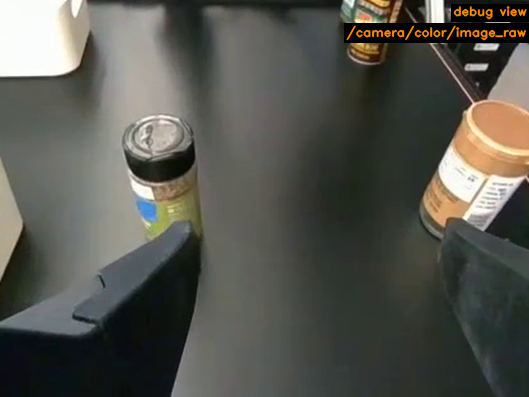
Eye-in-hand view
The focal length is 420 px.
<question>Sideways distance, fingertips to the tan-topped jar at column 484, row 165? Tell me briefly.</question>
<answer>Probably 13.3 cm to the right.</answer>
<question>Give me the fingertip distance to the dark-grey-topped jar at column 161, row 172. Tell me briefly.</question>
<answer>roughly 17.0 cm</answer>
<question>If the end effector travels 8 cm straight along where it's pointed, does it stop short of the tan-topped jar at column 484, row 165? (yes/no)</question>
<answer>Yes.</answer>
